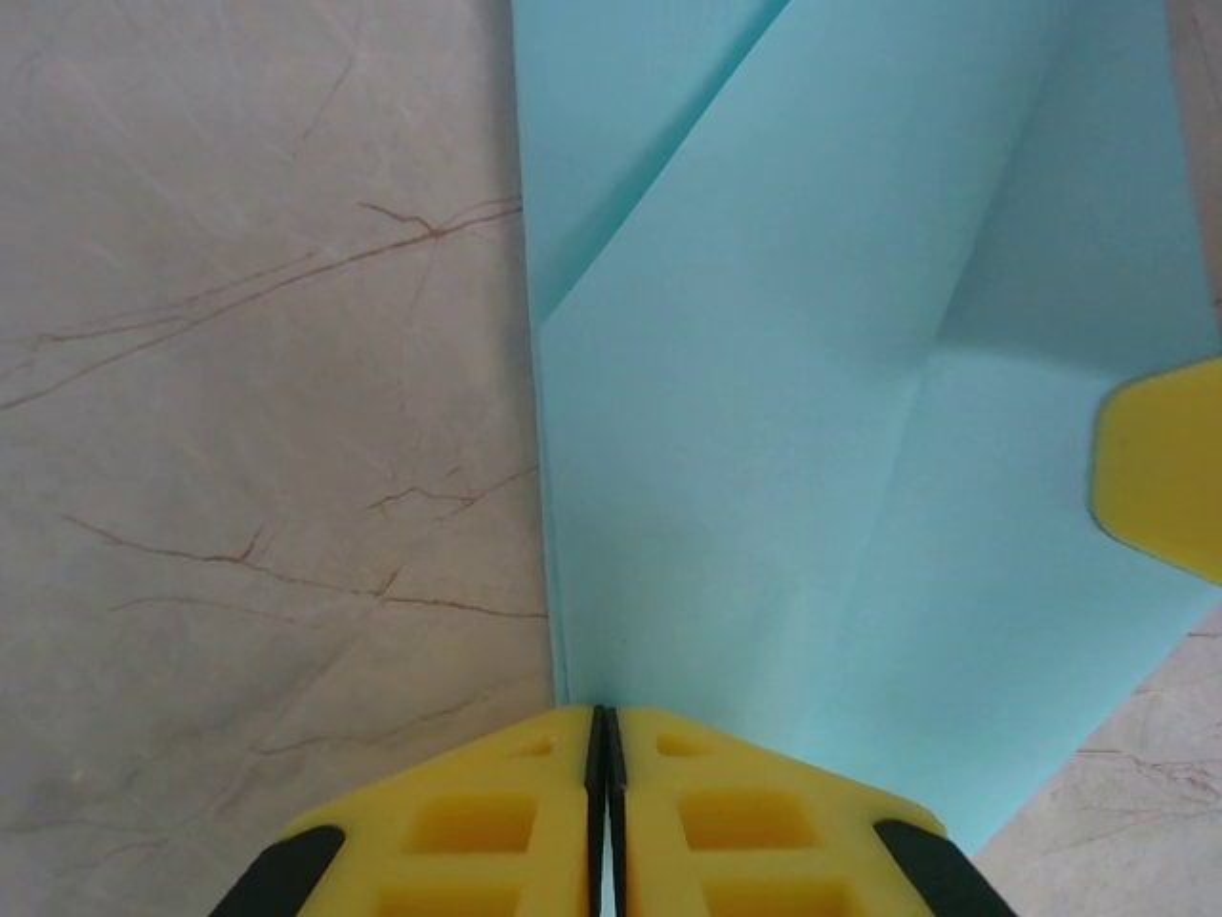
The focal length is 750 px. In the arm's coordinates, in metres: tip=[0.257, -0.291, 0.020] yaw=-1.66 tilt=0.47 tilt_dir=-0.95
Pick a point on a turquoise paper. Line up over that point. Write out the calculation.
Turquoise paper: pixel (892, 239)
Going straight down, the gripper lands at: (600, 736)
Offset right in the image ≈ 0.038 m
Offset up in the image ≈ 0.063 m
Image right, in the arm's axes = (cos(yaw), sin(yaw)) = (cos(-1.66), sin(-1.66)) = (-0.089, -0.996)
Image up, in the arm's axes = (-sin(yaw), cos(yaw)) = (0.996, -0.089)
Move = offset right × image right + offset up × image up = 0.038 × (-0.089, -0.996) + 0.063 × (0.996, -0.089) = (0.059, -0.043) m
New position = tip + move = (0.257, -0.291) + (0.059, -0.043) = (0.316, -0.334) m
Distance to move = √(0.059² + (-0.043)²) = 0.073 m
Lined up before moving (within 0.02 m)? 0.073 ≥ 0.02, so no
